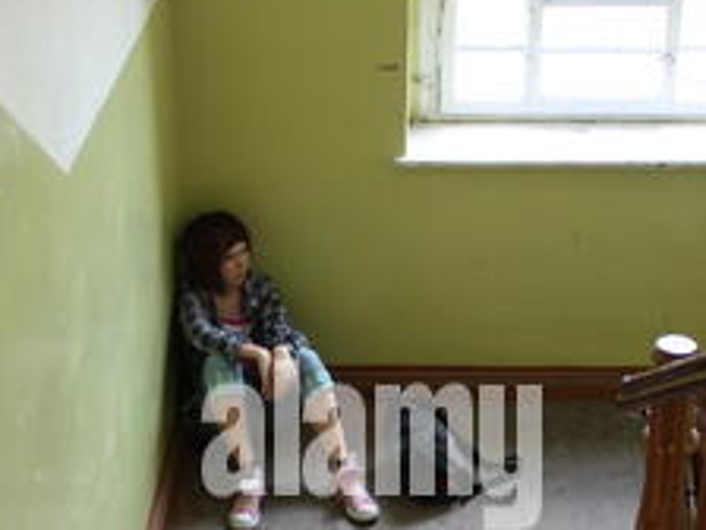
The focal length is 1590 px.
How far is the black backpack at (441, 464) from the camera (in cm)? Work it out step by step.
Edges: (399, 458), (516, 458)
Physical span ≈ 34.2 cm
Span in the image = 516 - 399 = 117 px
Depth = focal length * physical span / span in the image = 1590 * 34.2 / 117 = 464.8 cm
